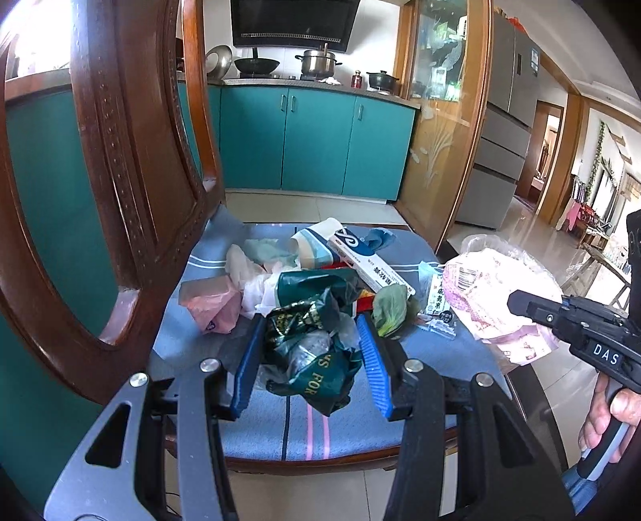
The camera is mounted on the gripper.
### distance camera the green leaf seen at column 390, row 308
26.9 cm from the camera.

### What's the distance from my viewpoint to the point at column 442, row 99?
Around 107.3 cm.

### I want to know how far the crumpled dark green plastic bag seen at column 317, row 344 is from the camera.
Looks like 10.6 cm.

### If you measured straight from the crumpled dark green plastic bag seen at column 317, row 344 to the point at column 427, row 88 with a ruler, what would you get?
Just about 178.5 cm.

### how far is the green leaf seen at column 390, row 308 from the pink bag seen at column 212, row 304 in real life
They're about 19.4 cm apart.

### How far away does the pink bag seen at column 212, row 304 sit from the point where this was shot?
The camera is 22.8 cm from the pink bag seen at column 212, row 304.

### The point at column 162, row 361 vs the point at column 427, row 88: is the first one farther from the camera? Write 1 for yes and 0 for no.
0

